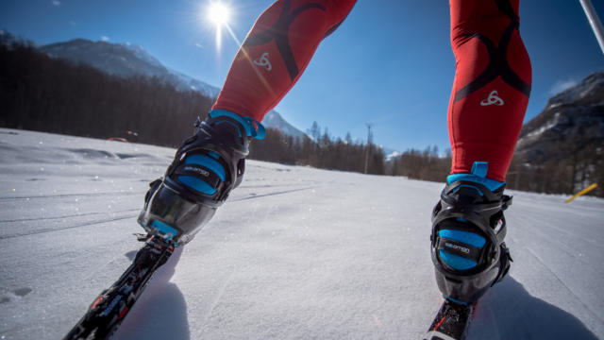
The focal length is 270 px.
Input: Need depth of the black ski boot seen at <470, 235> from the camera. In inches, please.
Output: 17.1
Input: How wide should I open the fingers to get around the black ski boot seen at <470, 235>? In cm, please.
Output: 11.4
